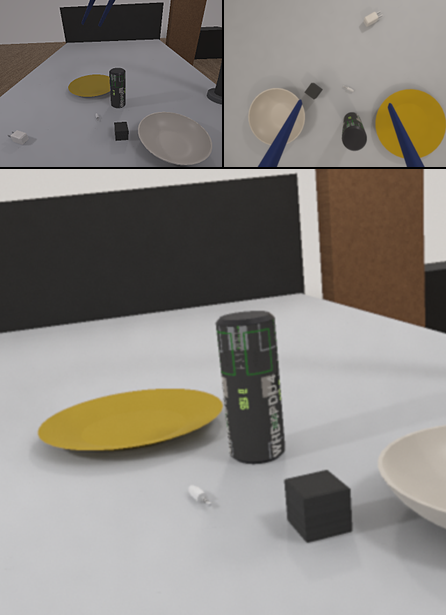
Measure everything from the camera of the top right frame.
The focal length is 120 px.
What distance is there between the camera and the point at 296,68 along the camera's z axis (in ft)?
1.334

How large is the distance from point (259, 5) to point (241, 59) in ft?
0.603

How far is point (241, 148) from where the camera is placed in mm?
423

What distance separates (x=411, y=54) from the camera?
37.1 centimetres

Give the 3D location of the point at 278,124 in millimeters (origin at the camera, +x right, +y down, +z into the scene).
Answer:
(-178, 130, 407)

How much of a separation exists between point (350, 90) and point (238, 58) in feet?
1.237

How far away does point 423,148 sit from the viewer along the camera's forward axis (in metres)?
0.354

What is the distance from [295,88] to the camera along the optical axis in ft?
1.334

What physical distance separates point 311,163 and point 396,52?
44.2cm

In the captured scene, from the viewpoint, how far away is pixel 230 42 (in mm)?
428

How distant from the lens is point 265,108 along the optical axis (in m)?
0.406

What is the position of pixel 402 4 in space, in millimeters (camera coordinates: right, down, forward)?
(213, -246, 375)

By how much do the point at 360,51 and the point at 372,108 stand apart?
0.599 ft

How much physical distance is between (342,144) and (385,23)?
0.402m

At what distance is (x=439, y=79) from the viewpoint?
362mm

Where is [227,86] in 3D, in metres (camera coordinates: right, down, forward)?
(-0.348, 0.009, 0.429)

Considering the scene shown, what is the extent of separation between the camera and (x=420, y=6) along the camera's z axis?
1.211 feet
